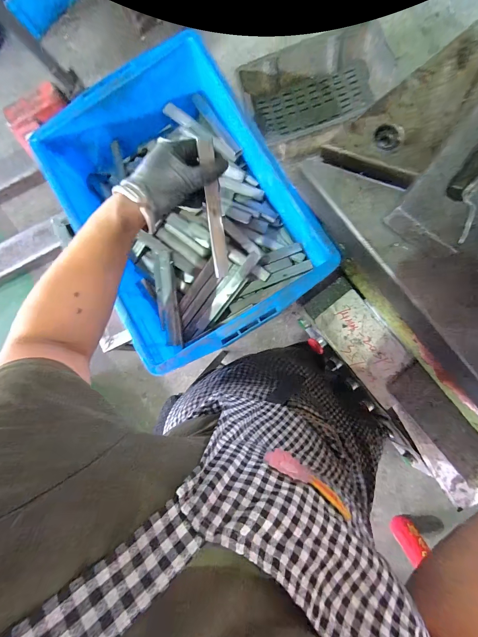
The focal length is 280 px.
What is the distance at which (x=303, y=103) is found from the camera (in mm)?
1351

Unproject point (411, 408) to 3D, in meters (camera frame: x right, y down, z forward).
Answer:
(0.298, 0.156, 0.473)

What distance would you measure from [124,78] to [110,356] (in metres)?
1.015

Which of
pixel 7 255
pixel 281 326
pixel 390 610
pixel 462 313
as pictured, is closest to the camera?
pixel 390 610

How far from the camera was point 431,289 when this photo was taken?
0.350m

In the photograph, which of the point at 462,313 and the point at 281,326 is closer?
the point at 462,313

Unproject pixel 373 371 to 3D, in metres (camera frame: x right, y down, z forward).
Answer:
(0.237, 0.094, 0.486)

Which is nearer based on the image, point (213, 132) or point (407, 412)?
point (407, 412)

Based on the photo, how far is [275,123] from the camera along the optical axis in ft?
4.300

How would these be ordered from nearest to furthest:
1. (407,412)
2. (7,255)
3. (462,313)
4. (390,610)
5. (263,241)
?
(390,610), (462,313), (407,412), (263,241), (7,255)

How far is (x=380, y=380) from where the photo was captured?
48.2cm

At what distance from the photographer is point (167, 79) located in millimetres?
577

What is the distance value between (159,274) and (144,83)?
0.374 metres

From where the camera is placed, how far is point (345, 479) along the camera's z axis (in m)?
0.322

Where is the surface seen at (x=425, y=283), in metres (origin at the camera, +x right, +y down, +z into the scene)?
(0.236, -0.044, 0.350)

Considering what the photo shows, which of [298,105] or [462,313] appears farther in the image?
[298,105]

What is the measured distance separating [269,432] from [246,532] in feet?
0.514

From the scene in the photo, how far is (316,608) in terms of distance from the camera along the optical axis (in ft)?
0.505

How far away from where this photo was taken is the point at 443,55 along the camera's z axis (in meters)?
0.367

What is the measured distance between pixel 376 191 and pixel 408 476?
1.249 m

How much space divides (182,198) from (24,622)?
1.155 ft

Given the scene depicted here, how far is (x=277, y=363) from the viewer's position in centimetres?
53.7

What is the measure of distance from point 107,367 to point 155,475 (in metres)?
1.227
